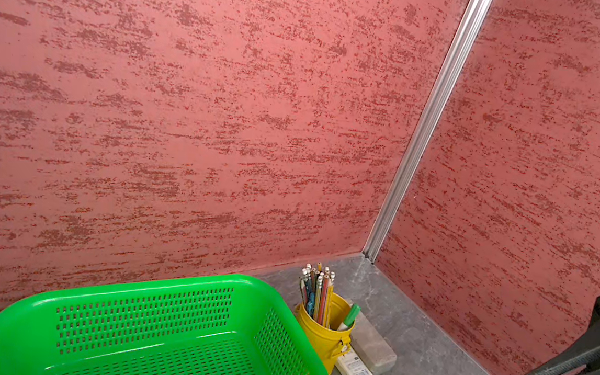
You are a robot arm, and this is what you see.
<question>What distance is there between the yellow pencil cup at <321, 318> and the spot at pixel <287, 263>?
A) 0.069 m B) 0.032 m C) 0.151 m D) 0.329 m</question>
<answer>D) 0.329 m</answer>
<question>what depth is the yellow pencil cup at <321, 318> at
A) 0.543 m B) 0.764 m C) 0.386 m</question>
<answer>A) 0.543 m</answer>
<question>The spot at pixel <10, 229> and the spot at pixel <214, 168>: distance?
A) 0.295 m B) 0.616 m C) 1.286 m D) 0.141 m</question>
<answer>A) 0.295 m</answer>
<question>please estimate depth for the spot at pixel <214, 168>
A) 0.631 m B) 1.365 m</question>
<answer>A) 0.631 m</answer>
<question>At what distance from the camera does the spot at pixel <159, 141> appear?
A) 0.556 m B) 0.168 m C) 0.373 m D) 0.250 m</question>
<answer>A) 0.556 m</answer>
